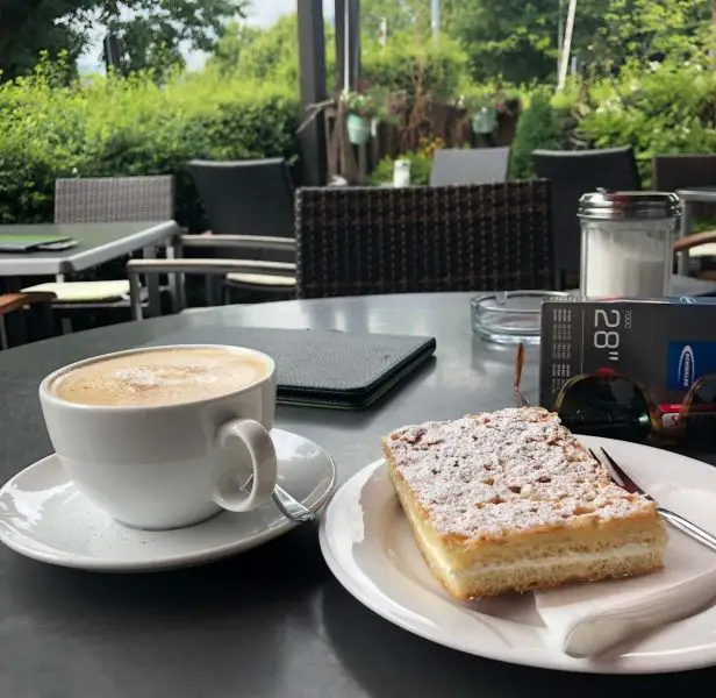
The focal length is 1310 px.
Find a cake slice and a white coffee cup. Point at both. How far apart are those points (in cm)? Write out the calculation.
Cake slice: pixel (517, 505), depth ≈ 58.7 cm
White coffee cup: pixel (167, 447), depth ≈ 60.4 cm
Difference in the image plane ≈ 16.1 cm
Depth difference = 60.4 − 58.7 = 1.7 cm
Distance = √(difference in the image plane² + depth difference²) = √(16.1² + 1.7²) = 16.2 cm
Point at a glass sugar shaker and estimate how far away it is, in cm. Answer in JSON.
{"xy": [627, 243], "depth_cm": 90.9}
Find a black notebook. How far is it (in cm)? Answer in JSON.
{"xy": [323, 361], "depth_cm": 85.4}
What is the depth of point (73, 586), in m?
0.601
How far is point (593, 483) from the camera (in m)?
0.603
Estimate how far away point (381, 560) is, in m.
0.587
